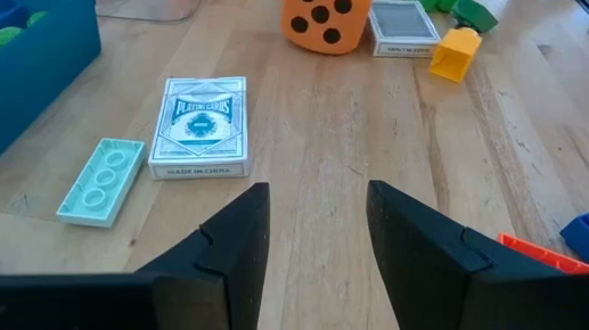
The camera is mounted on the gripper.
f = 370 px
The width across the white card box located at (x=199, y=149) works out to 0.064m.
